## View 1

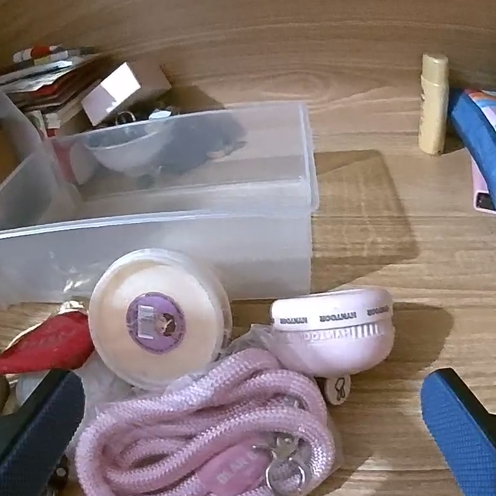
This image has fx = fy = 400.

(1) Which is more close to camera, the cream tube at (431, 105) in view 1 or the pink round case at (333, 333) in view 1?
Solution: Going with the pink round case.
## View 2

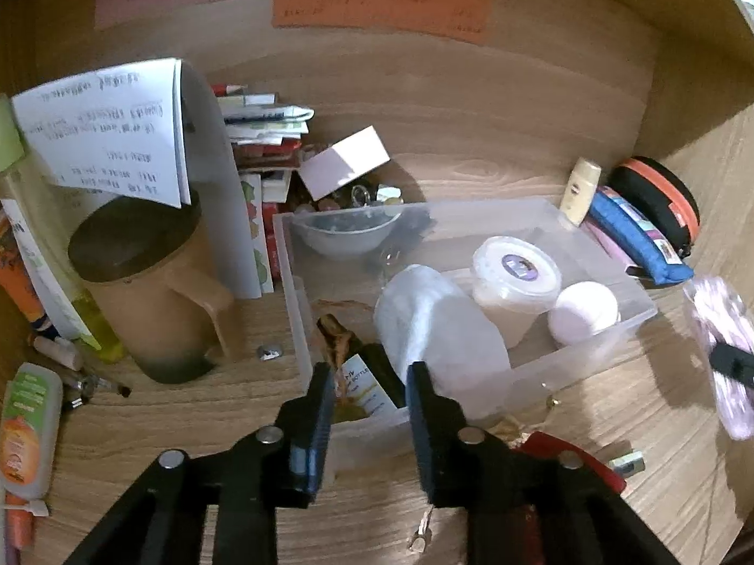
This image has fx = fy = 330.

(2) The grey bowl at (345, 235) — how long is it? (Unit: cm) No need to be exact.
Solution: Approximately 8 cm.
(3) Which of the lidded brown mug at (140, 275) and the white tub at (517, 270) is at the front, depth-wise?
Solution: The lidded brown mug is closest.
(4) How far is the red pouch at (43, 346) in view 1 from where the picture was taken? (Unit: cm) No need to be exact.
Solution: About 20 cm from the camera.
